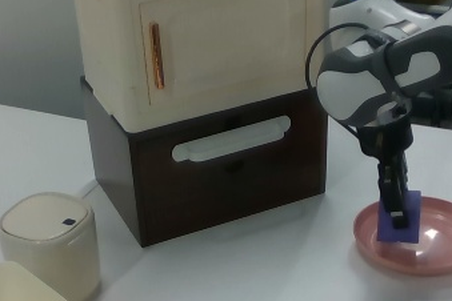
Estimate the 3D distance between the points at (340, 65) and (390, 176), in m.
0.239
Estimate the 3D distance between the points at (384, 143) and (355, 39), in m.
0.162
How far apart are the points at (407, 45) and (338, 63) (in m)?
0.121
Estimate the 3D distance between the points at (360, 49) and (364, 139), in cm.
20.4
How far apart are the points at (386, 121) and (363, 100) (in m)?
0.170
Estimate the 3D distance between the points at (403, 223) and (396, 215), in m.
0.016
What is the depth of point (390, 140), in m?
1.143
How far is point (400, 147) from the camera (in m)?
1.150
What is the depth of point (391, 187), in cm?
114.6
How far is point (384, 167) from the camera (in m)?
1.166
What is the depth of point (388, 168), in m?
1.166
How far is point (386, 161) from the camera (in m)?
1.160
